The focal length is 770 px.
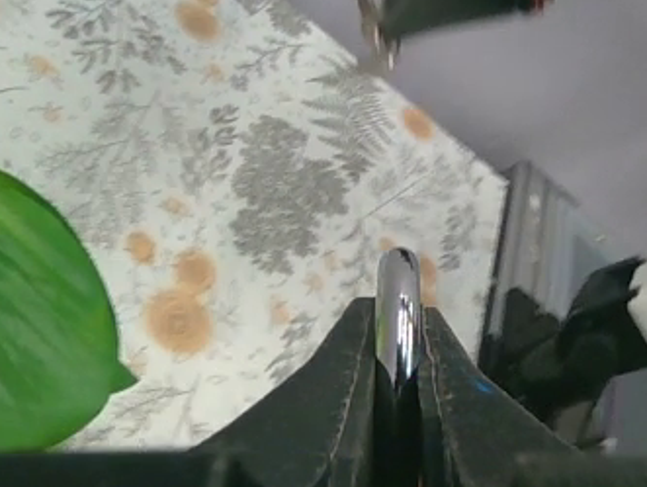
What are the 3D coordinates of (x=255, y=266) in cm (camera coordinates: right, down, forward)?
(-4.8, 1.7, 55.9)

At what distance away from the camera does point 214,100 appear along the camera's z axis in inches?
24.34

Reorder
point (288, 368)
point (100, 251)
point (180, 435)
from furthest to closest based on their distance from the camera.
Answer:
point (288, 368), point (100, 251), point (180, 435)

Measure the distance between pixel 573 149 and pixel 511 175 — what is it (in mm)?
74

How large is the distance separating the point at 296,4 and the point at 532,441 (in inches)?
29.06

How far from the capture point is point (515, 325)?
0.69 m

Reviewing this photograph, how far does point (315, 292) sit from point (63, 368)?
29.4 centimetres

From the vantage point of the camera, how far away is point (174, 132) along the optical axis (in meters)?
0.58

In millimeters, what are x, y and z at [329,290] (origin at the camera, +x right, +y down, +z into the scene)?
(6, 35, 589)

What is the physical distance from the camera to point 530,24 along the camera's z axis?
72.9cm

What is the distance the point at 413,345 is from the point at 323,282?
1.565 feet

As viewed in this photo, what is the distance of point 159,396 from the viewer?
1.541 ft

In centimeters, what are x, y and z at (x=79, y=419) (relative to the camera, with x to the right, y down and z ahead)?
(-9.1, 6.6, 30.0)

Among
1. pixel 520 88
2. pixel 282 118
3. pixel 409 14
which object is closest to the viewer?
pixel 409 14

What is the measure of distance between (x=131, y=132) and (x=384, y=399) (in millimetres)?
481

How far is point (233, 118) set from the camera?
2.039 ft

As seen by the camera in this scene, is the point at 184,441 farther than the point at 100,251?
No

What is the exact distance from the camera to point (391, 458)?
0.346 feet

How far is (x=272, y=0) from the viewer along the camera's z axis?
0.73m

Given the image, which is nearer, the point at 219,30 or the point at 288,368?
the point at 288,368

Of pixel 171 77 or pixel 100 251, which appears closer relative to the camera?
pixel 100 251

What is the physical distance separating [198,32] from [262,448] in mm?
607

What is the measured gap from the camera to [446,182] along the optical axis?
0.74 meters
